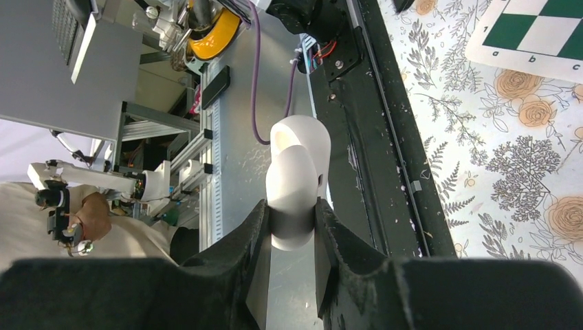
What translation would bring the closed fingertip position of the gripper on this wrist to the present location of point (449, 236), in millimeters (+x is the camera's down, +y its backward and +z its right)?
(59, -187, 177)

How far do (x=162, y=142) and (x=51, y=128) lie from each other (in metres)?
1.01

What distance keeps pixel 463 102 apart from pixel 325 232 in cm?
32.9

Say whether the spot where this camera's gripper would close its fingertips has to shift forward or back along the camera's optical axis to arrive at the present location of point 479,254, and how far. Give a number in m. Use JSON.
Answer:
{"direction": "forward", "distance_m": 0.160}

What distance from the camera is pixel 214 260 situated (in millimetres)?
76

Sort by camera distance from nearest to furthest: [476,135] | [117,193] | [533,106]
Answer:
1. [533,106]
2. [476,135]
3. [117,193]

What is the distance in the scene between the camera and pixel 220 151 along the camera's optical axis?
78.9 cm

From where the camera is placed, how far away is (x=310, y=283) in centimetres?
47.3

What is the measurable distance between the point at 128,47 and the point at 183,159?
1936 mm

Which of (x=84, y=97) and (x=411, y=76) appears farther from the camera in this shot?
(x=84, y=97)

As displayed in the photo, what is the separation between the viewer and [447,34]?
37.8cm

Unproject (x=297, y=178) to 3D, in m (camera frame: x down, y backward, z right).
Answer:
(0.004, -0.120, 0.001)

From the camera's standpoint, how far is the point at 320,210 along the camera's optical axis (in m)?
0.12

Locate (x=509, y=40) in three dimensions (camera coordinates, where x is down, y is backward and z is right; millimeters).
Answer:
(-141, -323, 237)

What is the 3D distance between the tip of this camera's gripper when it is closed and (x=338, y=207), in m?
0.32

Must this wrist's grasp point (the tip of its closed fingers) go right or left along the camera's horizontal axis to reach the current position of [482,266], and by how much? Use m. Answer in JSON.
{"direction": "right", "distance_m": 0.022}

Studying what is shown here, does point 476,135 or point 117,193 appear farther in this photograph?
point 117,193

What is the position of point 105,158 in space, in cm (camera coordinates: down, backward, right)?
(-7.4, -219.8, -140.7)

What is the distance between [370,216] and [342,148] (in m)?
0.12

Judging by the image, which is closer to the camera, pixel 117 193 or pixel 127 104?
pixel 117 193

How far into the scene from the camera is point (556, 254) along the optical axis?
26.6 cm

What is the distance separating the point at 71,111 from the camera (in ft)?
6.38

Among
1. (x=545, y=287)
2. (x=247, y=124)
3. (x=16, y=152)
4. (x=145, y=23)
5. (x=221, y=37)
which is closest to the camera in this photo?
(x=545, y=287)

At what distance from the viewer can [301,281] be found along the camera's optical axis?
1.604 feet

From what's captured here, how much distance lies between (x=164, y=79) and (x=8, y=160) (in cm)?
138.0

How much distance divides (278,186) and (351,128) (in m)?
0.37

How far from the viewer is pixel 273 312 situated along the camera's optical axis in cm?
52.5
